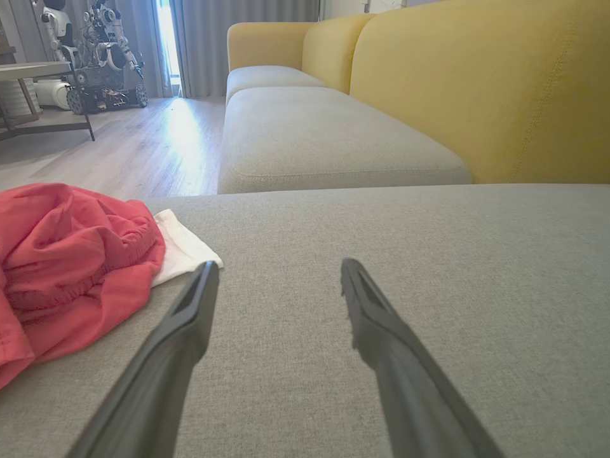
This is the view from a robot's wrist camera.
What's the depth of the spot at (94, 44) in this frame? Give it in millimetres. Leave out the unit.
2661
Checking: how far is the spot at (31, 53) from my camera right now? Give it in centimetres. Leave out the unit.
281.5
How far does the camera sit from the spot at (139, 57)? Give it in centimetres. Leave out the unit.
300.7
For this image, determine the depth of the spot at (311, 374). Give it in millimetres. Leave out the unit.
204
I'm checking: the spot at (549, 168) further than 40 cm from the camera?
yes
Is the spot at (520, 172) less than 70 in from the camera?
yes
